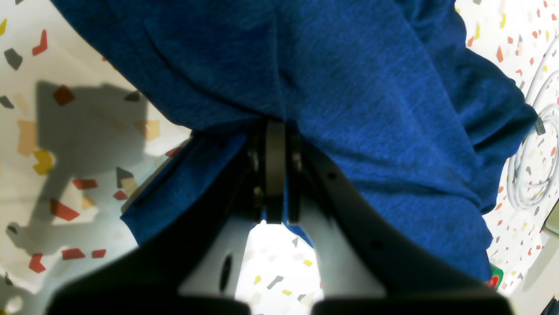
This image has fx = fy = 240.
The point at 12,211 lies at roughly 4.5 inches from the camera.
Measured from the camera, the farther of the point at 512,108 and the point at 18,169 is the point at 512,108.
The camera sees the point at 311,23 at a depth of 4.5 inches.
